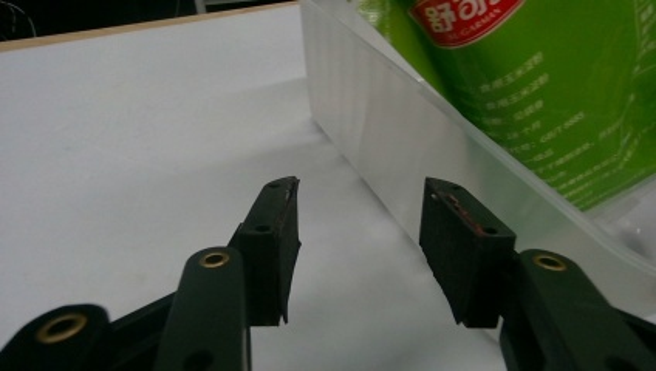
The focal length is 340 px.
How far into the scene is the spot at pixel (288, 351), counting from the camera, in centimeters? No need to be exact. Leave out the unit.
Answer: 15
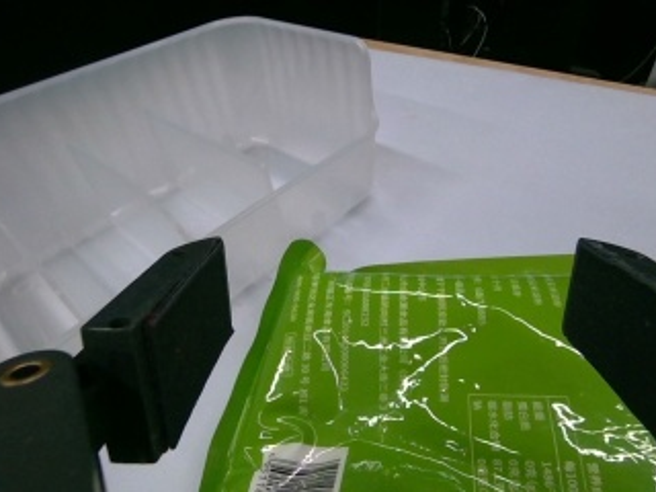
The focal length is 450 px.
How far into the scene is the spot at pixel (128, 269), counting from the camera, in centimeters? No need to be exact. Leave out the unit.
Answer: 26
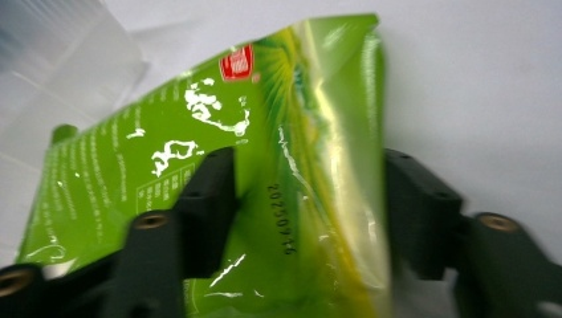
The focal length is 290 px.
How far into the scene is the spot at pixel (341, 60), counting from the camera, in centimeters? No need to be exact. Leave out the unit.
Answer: 11
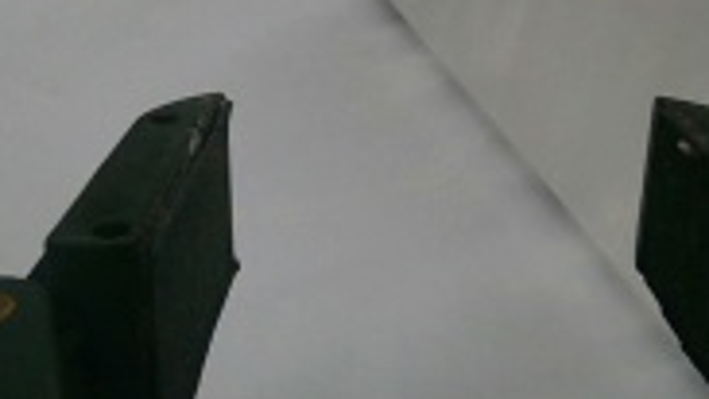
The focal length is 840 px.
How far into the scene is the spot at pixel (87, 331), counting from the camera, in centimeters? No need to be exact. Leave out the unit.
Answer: 7
